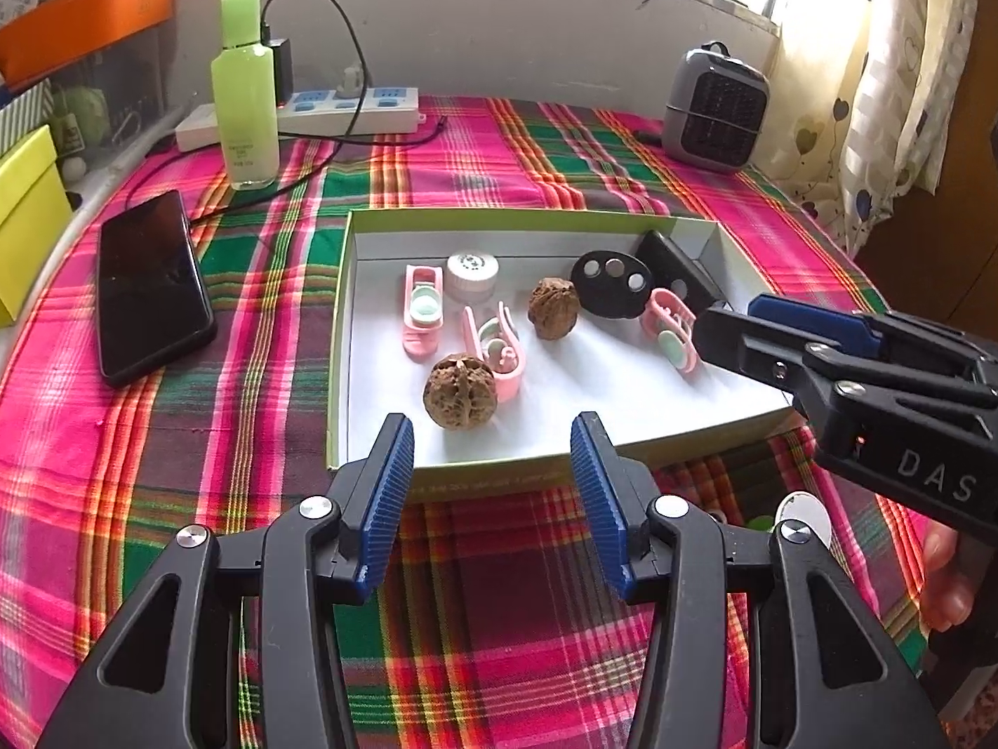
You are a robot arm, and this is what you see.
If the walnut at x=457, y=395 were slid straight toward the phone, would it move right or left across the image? Left
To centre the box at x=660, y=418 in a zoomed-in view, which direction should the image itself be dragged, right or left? Left
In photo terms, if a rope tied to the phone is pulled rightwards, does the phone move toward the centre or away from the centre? Toward the centre
